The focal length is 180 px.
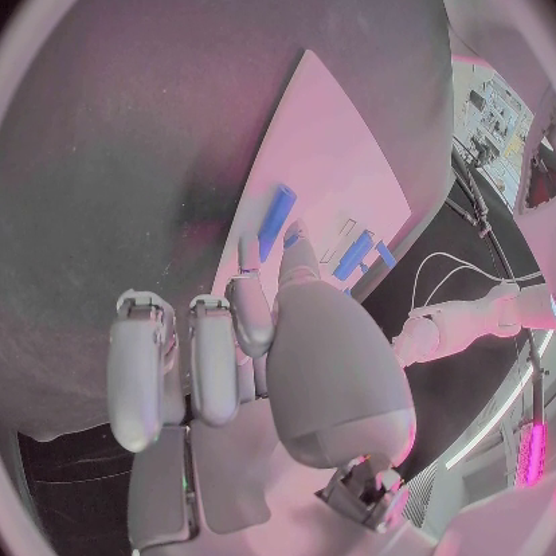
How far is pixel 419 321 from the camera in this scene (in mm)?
360

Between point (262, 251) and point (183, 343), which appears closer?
point (262, 251)

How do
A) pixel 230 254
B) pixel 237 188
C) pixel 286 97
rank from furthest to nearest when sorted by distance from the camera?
pixel 230 254 > pixel 237 188 > pixel 286 97

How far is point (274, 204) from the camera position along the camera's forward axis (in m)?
0.117

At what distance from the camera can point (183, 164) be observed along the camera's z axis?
8.2 cm

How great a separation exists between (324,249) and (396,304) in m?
0.752

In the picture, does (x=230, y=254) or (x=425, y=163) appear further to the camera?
(x=425, y=163)

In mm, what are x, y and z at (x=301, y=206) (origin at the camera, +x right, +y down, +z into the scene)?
(19, -49, 148)

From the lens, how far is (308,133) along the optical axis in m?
0.105

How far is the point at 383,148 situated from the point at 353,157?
49 mm

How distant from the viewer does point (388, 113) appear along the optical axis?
0.409ft

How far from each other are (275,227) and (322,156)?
0.058 m

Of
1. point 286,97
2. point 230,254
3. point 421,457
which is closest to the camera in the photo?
point 286,97

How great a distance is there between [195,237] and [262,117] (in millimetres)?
75

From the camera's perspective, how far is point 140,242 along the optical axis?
93 mm

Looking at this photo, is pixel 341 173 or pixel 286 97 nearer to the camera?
pixel 286 97

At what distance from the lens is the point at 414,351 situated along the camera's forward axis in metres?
0.345

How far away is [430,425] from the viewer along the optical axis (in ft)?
2.229

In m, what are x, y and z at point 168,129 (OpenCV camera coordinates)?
(-0.051, -0.056, 0.066)

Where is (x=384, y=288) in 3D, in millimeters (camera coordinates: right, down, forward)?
(510, 35, 778)

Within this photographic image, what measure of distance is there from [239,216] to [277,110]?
0.197 feet

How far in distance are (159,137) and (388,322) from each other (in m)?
0.961

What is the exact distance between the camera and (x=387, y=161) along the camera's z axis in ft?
0.565
